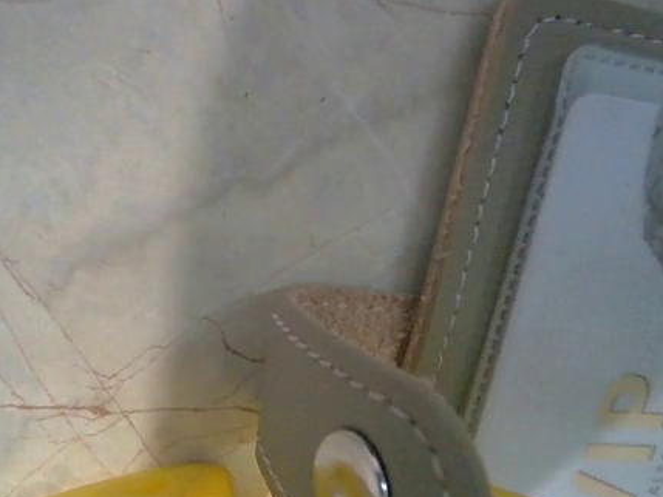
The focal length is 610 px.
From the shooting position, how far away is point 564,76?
81 millimetres

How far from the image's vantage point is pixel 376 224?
0.263 feet

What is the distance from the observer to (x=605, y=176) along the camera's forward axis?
0.084m

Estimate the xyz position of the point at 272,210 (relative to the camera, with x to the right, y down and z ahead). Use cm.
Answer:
(-0.7, -0.5, 7.6)

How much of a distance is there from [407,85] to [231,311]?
0.036m

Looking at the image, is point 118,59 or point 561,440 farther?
point 561,440

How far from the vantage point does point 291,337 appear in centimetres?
6.9

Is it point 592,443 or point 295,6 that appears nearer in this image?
point 295,6

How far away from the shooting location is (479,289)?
8.3cm

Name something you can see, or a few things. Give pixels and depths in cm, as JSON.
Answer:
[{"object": "pale marbled counter", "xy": [8, 108], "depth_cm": 6.4}]

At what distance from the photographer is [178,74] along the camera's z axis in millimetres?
68

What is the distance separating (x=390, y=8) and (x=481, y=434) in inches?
2.30

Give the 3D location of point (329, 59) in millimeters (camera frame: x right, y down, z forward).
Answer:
(0, -23, 72)

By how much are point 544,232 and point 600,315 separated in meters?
0.016

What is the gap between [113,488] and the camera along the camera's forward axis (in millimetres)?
74

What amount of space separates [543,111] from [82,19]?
5.7cm

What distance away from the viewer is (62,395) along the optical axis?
76 mm
